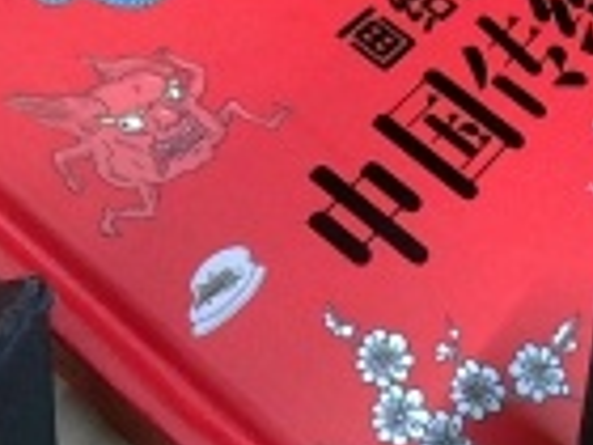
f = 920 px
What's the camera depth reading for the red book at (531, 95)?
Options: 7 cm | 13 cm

13 cm

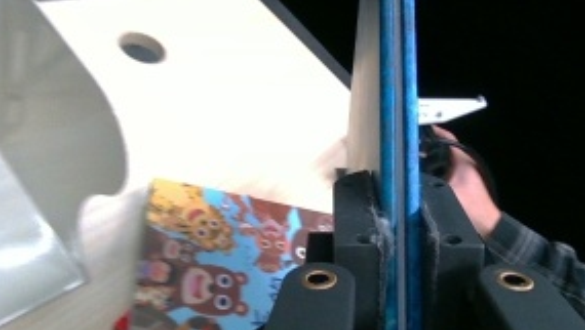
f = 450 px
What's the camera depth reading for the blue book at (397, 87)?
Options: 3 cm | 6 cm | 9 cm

9 cm

